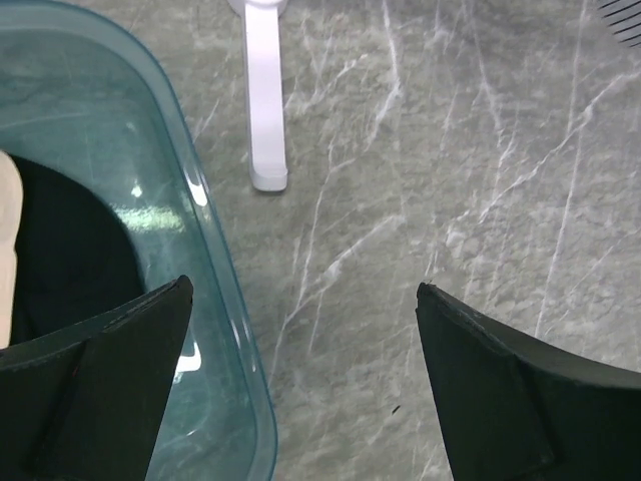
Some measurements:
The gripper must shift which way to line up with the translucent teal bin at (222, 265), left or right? left
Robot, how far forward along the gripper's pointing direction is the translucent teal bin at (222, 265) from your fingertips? 2.7 inches
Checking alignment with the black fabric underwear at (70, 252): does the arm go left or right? left
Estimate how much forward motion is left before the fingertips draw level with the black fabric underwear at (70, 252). 3.8 inches
